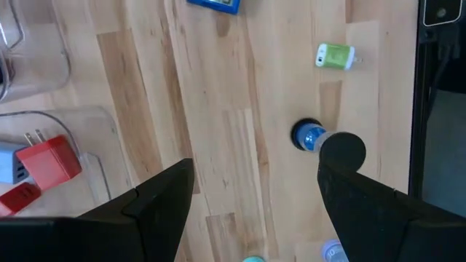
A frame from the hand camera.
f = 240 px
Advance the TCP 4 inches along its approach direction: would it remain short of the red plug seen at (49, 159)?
Yep.
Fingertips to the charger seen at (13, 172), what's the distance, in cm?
I estimate 33.1 centimetres.
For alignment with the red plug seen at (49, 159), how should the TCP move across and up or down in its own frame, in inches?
Move 9.3 inches left and 2.9 inches down.
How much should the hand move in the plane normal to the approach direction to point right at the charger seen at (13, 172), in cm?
You'd move 28.0 centimetres left and 8.7 centimetres down.
